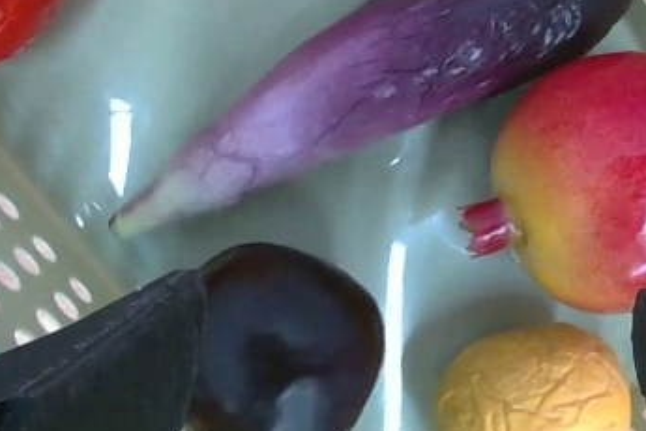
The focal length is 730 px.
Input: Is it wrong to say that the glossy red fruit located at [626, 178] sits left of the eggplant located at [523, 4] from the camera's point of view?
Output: Yes.
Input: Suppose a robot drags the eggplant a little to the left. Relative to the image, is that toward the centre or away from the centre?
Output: Toward the centre.
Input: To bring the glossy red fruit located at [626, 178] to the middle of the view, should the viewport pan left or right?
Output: Right.
